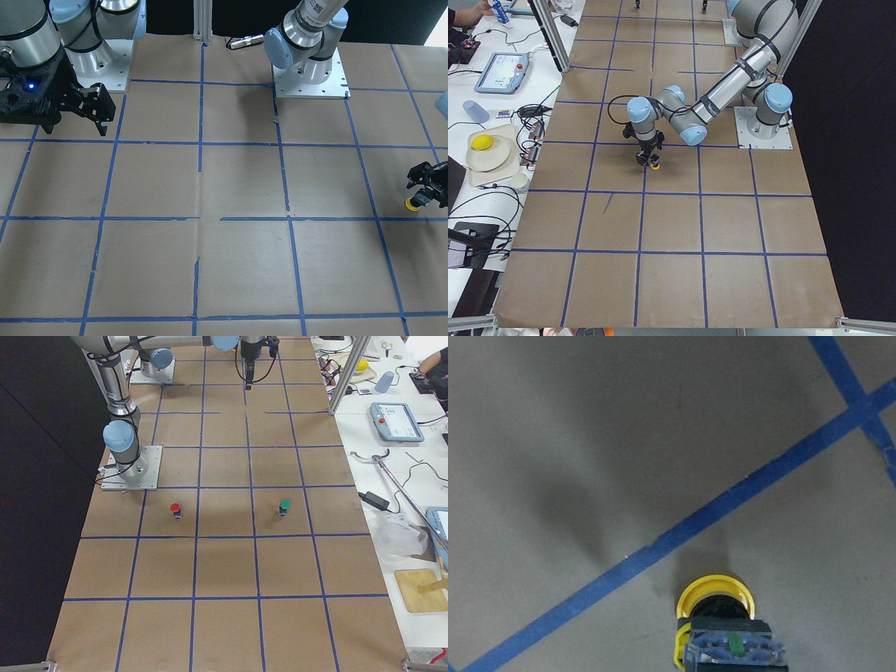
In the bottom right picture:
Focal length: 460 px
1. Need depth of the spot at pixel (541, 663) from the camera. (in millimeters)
214 mm.
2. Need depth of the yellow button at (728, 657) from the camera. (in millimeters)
162 mm.
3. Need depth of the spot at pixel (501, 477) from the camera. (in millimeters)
197 mm.
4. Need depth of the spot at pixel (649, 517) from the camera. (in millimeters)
200 mm.
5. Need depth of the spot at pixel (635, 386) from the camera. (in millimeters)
189 mm.
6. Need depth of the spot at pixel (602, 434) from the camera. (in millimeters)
193 mm.
